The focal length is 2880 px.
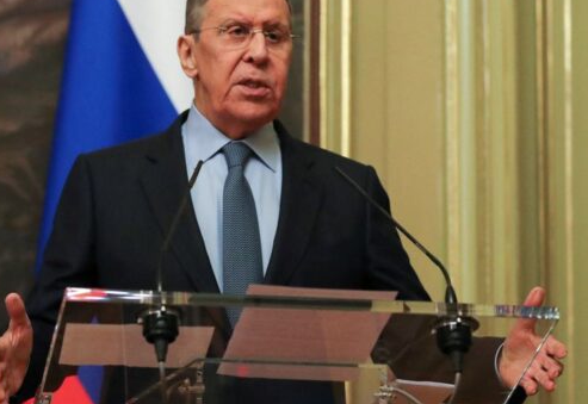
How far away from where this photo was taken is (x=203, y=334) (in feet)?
14.2

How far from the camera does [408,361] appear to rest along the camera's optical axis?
4489mm

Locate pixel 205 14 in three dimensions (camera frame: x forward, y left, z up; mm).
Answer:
(6891, 211, 449)

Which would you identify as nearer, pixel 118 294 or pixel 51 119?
pixel 118 294

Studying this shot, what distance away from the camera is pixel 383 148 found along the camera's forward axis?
9.59m

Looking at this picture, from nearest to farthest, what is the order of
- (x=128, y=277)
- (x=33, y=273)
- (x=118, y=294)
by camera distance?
(x=118, y=294) < (x=128, y=277) < (x=33, y=273)

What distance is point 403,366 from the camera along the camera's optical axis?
14.8 ft

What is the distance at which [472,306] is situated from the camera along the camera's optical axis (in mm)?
4390

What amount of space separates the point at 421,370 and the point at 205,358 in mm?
400

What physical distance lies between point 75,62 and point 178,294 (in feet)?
14.5

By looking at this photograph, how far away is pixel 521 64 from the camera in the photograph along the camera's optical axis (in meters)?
9.87

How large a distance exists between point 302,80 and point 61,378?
4885 millimetres

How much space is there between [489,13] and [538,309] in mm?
5313

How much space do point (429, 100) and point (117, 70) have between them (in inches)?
57.6

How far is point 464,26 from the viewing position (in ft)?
31.7

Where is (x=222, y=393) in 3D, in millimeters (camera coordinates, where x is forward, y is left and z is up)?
(4308, 107, -288)

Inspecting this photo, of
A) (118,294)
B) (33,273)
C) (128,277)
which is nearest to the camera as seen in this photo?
(118,294)

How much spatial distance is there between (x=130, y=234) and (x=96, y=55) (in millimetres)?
2367

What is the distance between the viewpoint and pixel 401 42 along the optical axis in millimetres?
9712

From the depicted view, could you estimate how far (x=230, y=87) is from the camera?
262 inches

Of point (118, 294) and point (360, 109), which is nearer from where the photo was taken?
point (118, 294)

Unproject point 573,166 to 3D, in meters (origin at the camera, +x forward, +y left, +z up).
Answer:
(9.85, -0.95, 0.12)

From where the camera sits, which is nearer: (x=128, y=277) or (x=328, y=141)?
(x=128, y=277)
